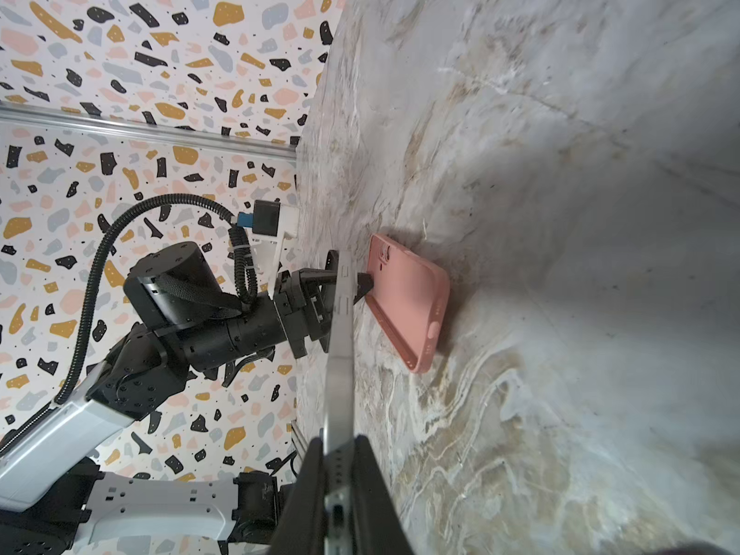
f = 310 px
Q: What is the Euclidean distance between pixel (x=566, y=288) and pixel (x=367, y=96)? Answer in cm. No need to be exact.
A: 33 cm.
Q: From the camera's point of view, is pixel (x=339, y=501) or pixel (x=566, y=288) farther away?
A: Pixel (x=566, y=288).
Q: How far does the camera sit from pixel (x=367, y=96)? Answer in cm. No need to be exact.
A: 39 cm.
